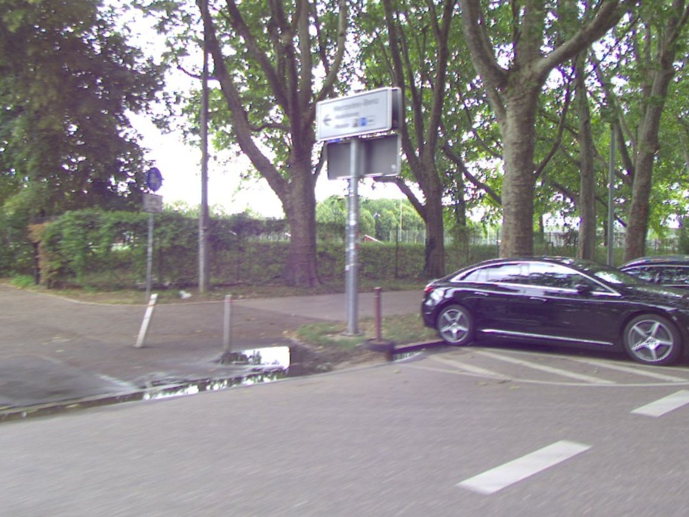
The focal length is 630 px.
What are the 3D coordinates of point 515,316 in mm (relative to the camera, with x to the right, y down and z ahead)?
(2753, 907, 10701)

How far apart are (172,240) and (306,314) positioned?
17.8ft

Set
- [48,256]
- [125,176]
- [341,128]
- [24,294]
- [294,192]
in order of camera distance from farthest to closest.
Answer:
1. [125,176]
2. [294,192]
3. [48,256]
4. [24,294]
5. [341,128]

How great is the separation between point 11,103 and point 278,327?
48.7 feet

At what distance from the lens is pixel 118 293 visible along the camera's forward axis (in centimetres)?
1618

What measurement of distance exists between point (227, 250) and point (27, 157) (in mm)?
6840

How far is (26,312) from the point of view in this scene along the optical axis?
41.3 feet

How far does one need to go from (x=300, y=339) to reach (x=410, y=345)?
1852 millimetres

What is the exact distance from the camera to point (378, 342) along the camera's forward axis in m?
10.3

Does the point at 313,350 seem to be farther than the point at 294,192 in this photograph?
No

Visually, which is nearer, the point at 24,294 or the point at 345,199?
the point at 24,294

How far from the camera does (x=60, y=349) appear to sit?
9.21 m

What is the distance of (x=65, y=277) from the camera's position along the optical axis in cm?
1696

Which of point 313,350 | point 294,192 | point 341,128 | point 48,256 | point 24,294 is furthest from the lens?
point 294,192

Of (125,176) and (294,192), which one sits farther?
(125,176)

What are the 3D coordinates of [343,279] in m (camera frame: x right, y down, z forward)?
(-0.08, 0.70, 22.71)

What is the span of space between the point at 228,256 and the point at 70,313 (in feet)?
20.6

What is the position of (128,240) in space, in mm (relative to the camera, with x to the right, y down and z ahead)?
(-6012, -473, 17056)

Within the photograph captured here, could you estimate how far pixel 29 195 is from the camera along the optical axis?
17534mm

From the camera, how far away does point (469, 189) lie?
136ft

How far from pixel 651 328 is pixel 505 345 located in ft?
7.77

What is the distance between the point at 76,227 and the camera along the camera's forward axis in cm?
1661

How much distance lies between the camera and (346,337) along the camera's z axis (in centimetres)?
1073
